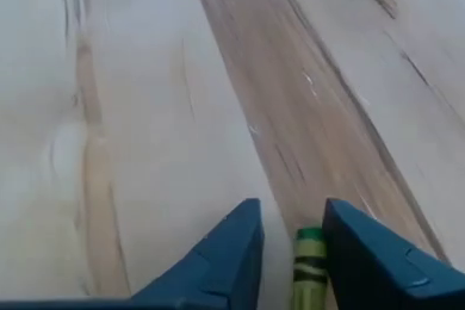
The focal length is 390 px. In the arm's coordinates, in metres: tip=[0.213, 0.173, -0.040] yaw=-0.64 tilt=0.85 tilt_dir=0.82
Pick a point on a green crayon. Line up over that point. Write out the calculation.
Green crayon: pixel (308, 290)
Going straight down, the gripper lands at: (290, 216)
Offset right in the image ≈ 0.000 m
Offset up in the image ≈ -0.021 m
Image right, in the arm's axes = (cos(yaw), sin(yaw)) = (cos(-0.64), sin(-0.64)) = (0.802, -0.597)
Image up, in the arm's axes = (-sin(yaw), cos(yaw)) = (0.597, 0.802)
Move = offset right × image right + offset up × image up = 0.000 × (0.802, -0.597) + (-0.021) × (0.597, 0.802) = (-0.013, -0.017) m
New position = tip + move = (0.213, 0.173) + (-0.013, -0.017) = (0.200, 0.156) m
Length of the move = √((-0.013)² + (-0.017)²) = 0.021 m
Lined up already (within 0.02 m)? 0.021 ≥ 0.02, so no
